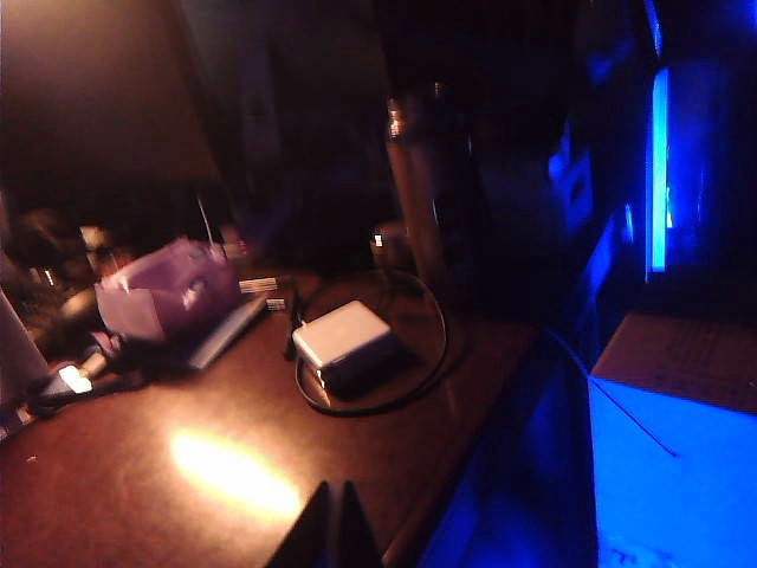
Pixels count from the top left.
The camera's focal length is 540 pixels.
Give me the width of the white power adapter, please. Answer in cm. 8.3 cm
